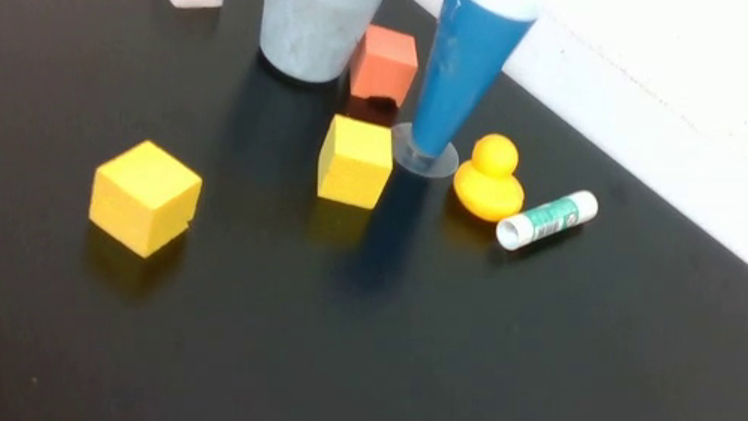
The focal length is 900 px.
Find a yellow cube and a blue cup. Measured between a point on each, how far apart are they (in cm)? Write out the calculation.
Yellow cube: at (146, 192), depth: about 44.3 cm
Blue cup: at (489, 12), depth: about 51.8 cm
Difference across the image: about 20.1 cm
Depth difference = 51.8 - 44.3 = 7.5 cm
Total distance = sqrt(difference across the image^2 + depth difference^2) = sqrt(20.1^2 + 7.5^2) = 21.5 cm
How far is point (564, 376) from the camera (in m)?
0.531
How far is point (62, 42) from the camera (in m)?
0.544
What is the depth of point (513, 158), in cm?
60.3
